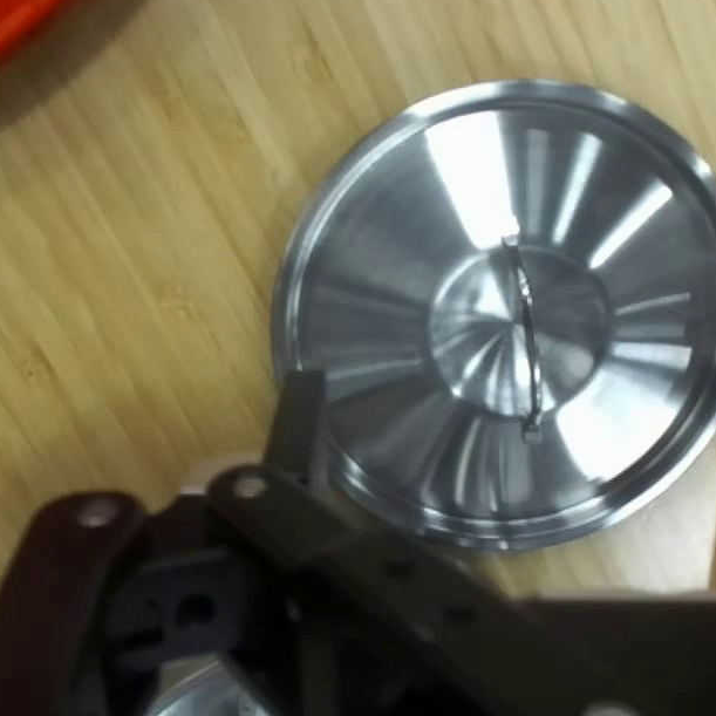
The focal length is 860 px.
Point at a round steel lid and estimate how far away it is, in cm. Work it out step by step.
Pixel: (517, 286)
Endpoints: (413, 105), (618, 518)
Span in pixels = sqrt((618 - 413)**2 + (518 - 105)**2) = 461 px
True span ~ 12.1 cm
Depth = focal length * true span / span in pixels = 860 * 12.1 / 461 = 22.6 cm
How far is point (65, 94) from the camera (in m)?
0.20
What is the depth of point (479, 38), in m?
0.20
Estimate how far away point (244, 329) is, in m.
0.22
